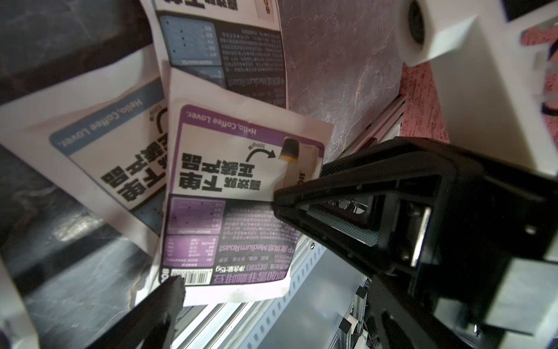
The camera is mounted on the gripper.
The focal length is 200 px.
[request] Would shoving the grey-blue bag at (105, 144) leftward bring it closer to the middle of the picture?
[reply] No
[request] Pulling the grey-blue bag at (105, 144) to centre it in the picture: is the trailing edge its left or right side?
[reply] Left
